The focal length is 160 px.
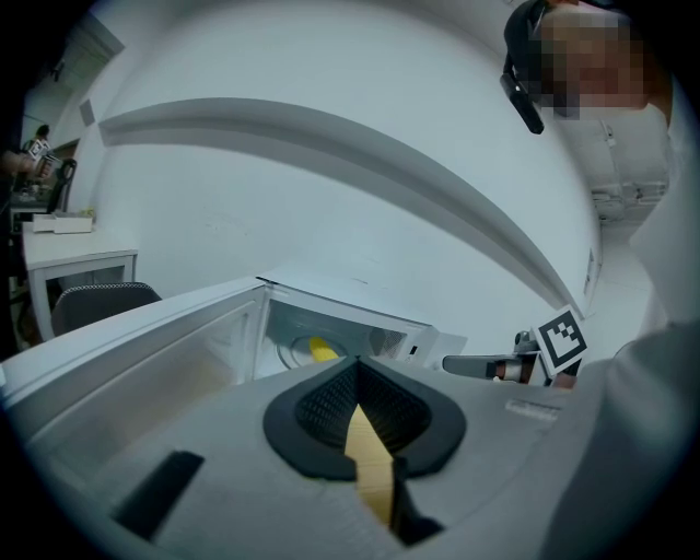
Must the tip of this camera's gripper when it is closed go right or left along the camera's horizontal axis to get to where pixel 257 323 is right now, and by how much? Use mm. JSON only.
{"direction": "left", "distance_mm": 174}

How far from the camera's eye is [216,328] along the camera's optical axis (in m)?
0.15

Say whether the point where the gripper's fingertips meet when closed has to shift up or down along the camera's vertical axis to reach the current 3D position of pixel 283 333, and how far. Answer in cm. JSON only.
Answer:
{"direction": "down", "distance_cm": 11.4}

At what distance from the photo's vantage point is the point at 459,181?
50.4 cm

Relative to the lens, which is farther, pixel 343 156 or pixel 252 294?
pixel 343 156

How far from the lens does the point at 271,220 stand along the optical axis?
1.912 feet

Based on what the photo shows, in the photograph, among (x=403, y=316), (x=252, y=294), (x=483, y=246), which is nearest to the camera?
(x=252, y=294)

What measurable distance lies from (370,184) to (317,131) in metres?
0.30

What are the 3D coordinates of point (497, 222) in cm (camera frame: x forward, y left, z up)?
(63.3, -70.6, 27.3)

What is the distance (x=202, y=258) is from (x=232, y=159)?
1.449ft

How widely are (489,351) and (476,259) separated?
0.67 meters

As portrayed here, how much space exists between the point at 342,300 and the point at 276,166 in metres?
0.61

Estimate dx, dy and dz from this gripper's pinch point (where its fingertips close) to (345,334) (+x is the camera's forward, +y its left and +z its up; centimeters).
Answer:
(46.6, 3.6, -14.9)

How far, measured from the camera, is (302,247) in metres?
0.62

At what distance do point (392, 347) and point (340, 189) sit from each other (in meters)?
0.58

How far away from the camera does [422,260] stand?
693 millimetres

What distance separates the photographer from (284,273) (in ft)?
1.17

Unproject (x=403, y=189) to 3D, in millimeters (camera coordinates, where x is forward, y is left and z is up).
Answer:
(628, -211, 372)

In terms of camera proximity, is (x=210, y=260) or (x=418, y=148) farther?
(x=210, y=260)

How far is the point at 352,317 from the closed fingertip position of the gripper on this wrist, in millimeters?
189

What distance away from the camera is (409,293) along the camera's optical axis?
0.71m

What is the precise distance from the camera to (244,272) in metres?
0.60

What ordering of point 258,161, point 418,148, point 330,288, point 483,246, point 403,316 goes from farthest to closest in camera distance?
point 483,246 → point 258,161 → point 418,148 → point 330,288 → point 403,316

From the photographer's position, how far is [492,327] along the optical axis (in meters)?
0.83

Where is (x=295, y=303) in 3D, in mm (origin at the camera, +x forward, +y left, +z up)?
(279, 100, -45)

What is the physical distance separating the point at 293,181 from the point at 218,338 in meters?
0.61

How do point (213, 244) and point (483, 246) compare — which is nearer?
point (213, 244)
